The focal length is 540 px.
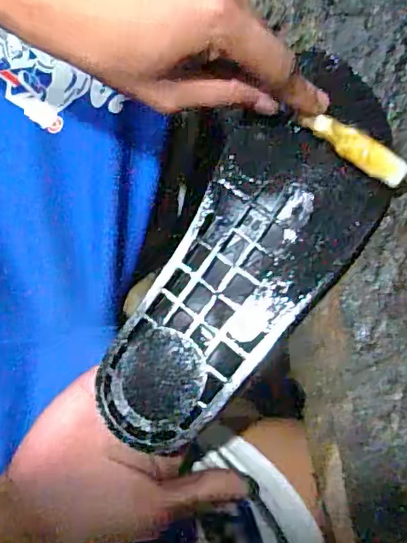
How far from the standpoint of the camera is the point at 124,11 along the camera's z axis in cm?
25.9

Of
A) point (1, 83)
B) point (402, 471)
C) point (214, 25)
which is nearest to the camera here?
point (214, 25)

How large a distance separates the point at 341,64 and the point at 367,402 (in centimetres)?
20.5

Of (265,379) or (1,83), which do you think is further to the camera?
(1,83)

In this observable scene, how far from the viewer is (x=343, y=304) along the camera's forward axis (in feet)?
1.03

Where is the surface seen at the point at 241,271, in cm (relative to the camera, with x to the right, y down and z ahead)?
(2.2, 0.0, 31.8)

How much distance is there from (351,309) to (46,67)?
0.30 metres

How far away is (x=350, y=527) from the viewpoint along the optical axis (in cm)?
30.6

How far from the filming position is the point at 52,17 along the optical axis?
0.874ft

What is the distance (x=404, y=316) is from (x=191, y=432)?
136mm

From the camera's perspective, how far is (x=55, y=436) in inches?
12.85

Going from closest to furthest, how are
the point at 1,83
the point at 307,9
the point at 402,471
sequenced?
the point at 402,471 → the point at 307,9 → the point at 1,83

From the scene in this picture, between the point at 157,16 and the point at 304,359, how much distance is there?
0.20 metres

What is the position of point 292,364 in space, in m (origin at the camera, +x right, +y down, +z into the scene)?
(0.052, 0.054, 0.317)

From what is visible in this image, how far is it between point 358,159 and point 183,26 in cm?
12.2

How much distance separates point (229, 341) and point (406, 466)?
116mm

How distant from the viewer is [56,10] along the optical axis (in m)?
0.26

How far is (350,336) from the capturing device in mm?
312

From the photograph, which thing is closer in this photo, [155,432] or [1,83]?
[155,432]

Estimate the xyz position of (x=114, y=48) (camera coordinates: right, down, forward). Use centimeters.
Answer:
(-4.5, -11.2, 26.8)

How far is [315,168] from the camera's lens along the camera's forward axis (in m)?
0.31

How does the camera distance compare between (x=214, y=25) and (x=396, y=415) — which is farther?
(x=396, y=415)

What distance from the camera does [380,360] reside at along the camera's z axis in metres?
0.31
